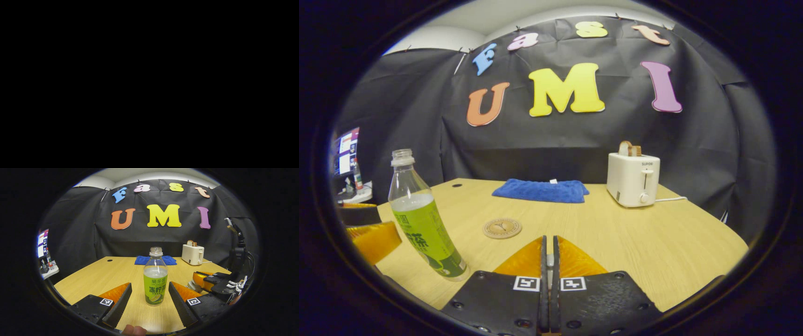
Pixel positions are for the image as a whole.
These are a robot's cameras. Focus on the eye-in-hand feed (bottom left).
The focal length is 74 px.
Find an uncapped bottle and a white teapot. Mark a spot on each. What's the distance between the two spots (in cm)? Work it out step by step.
Uncapped bottle: pixel (155, 277), depth: about 14.5 cm
White teapot: pixel (192, 285), depth: about 19.6 cm
Gap in the image plane: about 14.6 cm
Depth gap = 19.6 - 14.5 = 5.1 cm
Distance = sqrt(gap in the image plane^2 + depth gap^2) = sqrt(14.6^2 + 5.1^2) = 15.5 cm
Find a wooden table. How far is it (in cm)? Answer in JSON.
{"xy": [105, 275], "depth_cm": 34.4}
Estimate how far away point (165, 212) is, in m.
0.603
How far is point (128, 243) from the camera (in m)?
0.695
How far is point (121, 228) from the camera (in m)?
0.683
